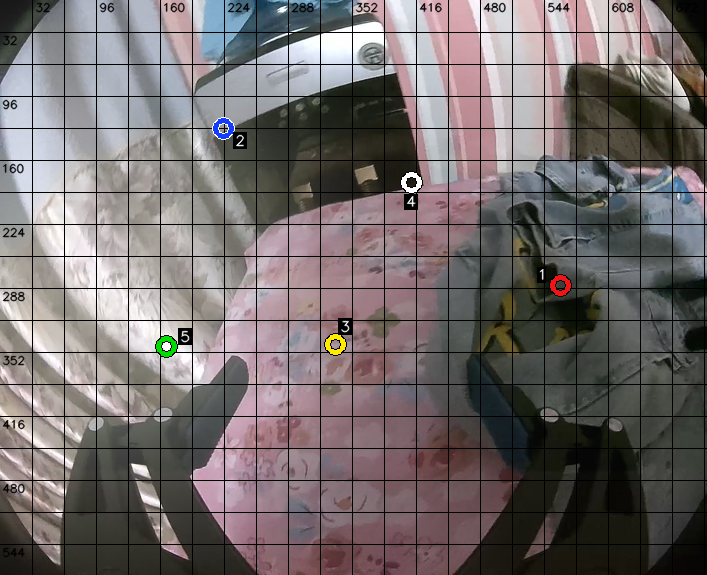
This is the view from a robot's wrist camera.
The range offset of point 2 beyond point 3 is 17.9 centimetres.
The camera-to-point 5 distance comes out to 33.8 centimetres.
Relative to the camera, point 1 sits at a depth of 13.3 centimetres.
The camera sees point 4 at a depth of 50.2 centimetres.
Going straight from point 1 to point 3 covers 17.0 centimetres.
